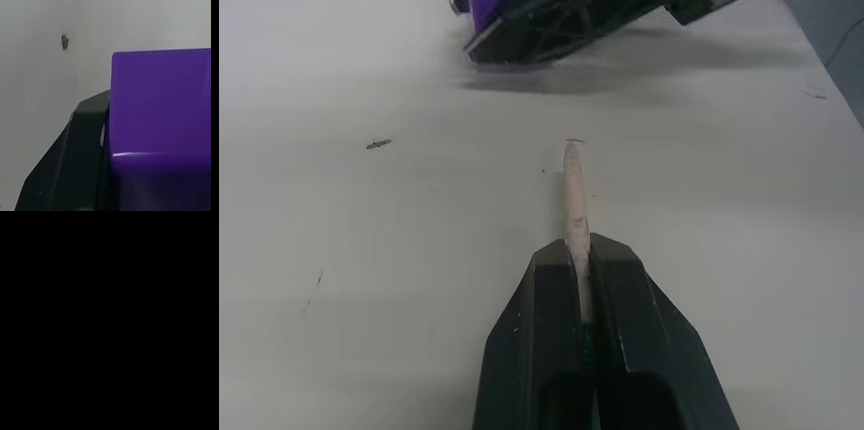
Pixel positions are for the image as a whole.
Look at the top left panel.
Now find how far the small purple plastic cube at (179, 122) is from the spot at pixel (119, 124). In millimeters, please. roughly 12 mm
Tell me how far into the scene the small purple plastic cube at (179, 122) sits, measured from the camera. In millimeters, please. The camera is 70 mm from the small purple plastic cube at (179, 122).
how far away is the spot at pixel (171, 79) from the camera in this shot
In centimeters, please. 7.5 cm or so.
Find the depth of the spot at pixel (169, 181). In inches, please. 2.8 in, roughly.
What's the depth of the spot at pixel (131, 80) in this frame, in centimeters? Roughly 7.6 cm.
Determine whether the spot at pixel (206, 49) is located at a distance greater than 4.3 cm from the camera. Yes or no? yes
